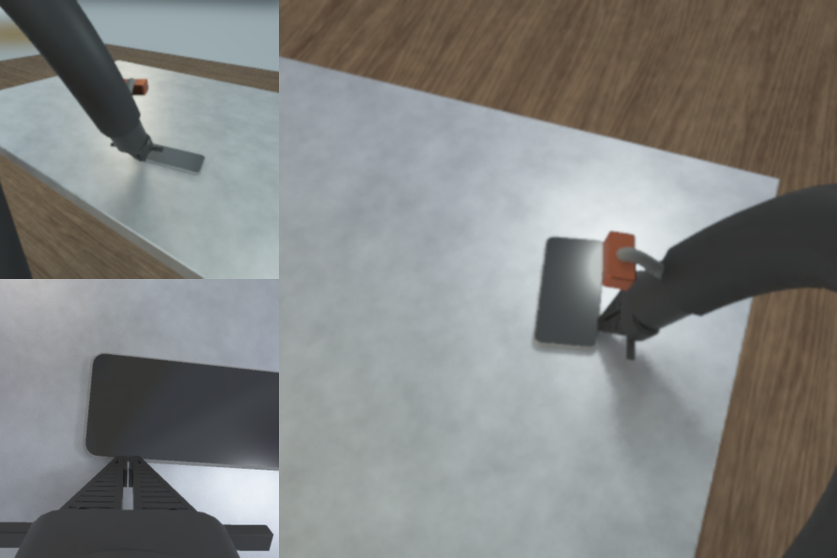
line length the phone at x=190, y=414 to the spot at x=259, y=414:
5.2 centimeters
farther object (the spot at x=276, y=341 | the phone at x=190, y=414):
the spot at x=276, y=341
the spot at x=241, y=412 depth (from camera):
17.3 centimeters
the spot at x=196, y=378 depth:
17.3 centimeters
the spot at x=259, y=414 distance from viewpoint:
17.6 centimeters
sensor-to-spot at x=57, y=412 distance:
15.8 centimeters
